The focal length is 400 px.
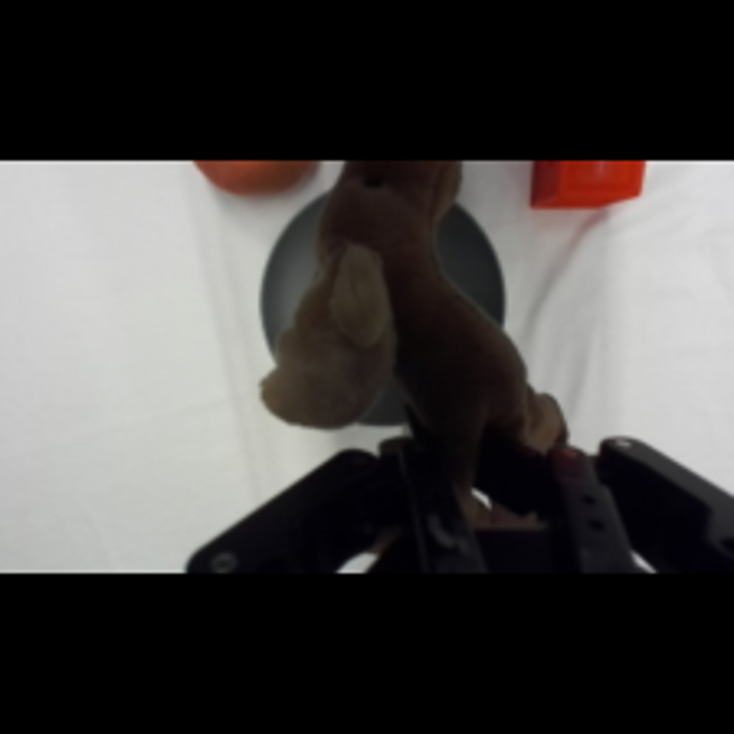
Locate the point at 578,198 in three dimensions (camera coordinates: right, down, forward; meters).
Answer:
(0.148, -0.123, 0.279)

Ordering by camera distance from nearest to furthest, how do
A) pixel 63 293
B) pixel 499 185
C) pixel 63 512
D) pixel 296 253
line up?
pixel 296 253 → pixel 499 185 → pixel 63 293 → pixel 63 512

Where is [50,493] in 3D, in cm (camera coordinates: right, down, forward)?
(-32.0, 12.2, 39.9)

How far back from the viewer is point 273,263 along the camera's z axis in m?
0.282

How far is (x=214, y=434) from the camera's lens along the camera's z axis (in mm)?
378

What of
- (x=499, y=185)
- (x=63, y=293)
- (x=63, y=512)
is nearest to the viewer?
(x=499, y=185)

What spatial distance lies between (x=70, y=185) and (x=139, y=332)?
130 millimetres

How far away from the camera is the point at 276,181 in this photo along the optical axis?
284mm

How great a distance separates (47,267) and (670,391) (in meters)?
0.560

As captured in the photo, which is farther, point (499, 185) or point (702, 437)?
point (702, 437)

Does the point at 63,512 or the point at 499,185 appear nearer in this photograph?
the point at 499,185

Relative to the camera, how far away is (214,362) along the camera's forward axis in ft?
1.186

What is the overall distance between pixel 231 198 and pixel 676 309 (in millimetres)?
386

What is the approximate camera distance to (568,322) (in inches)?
13.47

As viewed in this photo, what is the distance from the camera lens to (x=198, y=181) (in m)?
0.326

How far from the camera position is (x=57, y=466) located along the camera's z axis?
0.392 m

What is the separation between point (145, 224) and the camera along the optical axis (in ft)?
1.099

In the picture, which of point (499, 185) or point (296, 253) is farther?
point (499, 185)

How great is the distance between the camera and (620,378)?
1.154 ft

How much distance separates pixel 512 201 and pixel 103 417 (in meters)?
0.416

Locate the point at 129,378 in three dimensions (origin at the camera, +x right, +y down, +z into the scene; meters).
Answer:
(-0.222, 0.006, 0.368)

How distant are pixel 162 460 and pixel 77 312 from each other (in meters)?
0.155

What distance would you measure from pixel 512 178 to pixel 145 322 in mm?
336
